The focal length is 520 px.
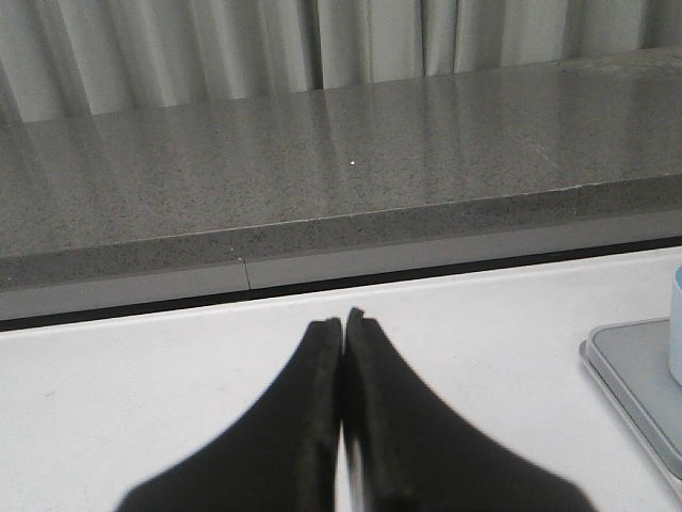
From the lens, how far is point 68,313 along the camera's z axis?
0.603 m

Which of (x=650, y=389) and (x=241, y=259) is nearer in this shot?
(x=650, y=389)

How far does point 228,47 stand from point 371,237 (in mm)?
669

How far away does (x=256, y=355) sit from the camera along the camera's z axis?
1.714 feet

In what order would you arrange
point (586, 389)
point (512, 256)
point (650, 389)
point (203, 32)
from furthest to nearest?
point (203, 32), point (512, 256), point (586, 389), point (650, 389)

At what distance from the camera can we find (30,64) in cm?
105.6

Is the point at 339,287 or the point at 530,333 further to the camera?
the point at 339,287

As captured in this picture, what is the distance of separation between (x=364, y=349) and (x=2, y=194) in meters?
0.791

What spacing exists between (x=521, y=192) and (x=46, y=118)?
1005mm

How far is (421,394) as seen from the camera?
0.085 meters

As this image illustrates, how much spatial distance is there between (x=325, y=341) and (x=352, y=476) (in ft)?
0.085

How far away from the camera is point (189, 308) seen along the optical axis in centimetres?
60.8

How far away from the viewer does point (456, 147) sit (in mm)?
713

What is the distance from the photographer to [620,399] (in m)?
0.399

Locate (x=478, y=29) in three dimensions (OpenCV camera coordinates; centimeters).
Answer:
(28.6, -42.3, 109.8)

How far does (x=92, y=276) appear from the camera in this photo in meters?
0.580

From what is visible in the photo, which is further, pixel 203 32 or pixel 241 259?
pixel 203 32

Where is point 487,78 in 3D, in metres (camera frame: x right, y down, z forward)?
(0.294, -0.311, 1.061)

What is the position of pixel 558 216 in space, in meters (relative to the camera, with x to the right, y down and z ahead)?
(0.240, -0.018, 0.580)

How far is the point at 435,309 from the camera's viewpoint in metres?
0.556

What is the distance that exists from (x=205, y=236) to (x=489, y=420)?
335 mm

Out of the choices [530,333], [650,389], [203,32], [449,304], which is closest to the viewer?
[650,389]

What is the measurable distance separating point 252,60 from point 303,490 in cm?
112.7
